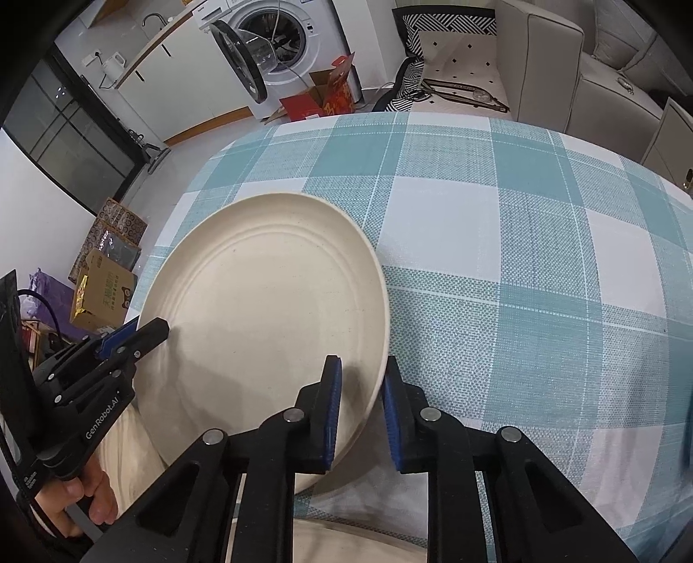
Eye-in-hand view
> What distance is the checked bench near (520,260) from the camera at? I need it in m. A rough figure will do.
About 0.14 metres.
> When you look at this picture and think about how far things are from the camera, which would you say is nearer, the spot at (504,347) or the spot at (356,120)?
It looks like the spot at (504,347) is nearer.
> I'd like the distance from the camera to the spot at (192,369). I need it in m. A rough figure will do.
I'd estimate 0.16 metres.
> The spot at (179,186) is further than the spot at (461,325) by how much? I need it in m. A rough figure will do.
The spot at (179,186) is 1.04 metres farther back.
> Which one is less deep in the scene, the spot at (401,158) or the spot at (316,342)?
The spot at (316,342) is in front.
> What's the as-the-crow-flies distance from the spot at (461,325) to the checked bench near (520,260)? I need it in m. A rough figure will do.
~0.06 metres
